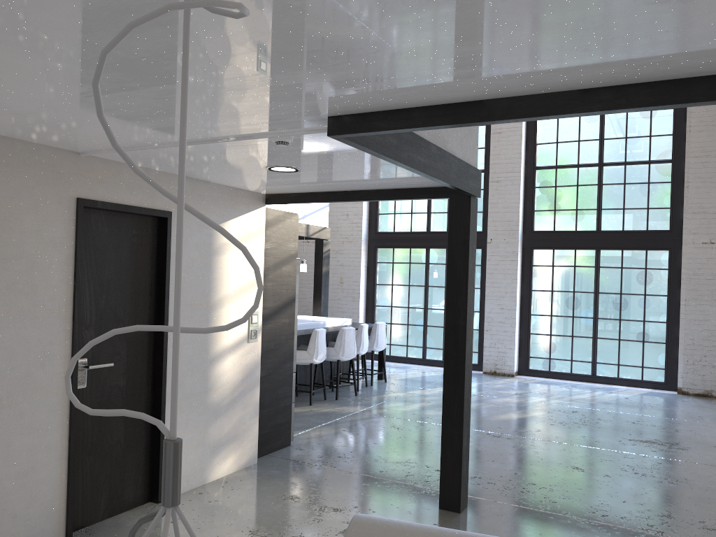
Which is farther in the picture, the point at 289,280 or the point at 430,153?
the point at 289,280

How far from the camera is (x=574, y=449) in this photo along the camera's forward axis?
19.8 feet

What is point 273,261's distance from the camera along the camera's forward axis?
5517 millimetres

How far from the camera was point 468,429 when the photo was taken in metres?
4.37

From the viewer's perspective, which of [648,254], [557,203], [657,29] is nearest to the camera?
[657,29]

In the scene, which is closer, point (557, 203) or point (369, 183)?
point (369, 183)

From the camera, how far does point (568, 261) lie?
413 inches

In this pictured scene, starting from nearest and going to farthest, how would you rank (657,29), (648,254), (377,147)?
(657,29), (377,147), (648,254)

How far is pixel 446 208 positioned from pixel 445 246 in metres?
0.72

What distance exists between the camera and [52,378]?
3.54 metres

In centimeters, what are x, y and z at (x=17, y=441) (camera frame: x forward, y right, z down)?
(336, -185, 89)

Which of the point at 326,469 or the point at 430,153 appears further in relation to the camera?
the point at 326,469

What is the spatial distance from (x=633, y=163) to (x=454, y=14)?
949cm

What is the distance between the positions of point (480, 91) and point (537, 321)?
9.01 meters

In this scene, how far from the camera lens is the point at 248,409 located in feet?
16.9

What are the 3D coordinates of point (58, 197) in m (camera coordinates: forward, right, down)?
(3.54, -1.71, -0.46)

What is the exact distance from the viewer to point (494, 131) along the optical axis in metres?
10.8

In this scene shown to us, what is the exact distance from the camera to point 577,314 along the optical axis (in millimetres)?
10406

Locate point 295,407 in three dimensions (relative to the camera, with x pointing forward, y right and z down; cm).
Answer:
(755, -76, 157)

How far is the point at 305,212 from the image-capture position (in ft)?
31.0

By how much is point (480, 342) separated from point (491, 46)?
9.68 meters

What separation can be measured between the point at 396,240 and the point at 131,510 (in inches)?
332

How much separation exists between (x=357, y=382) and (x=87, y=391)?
5.25 meters
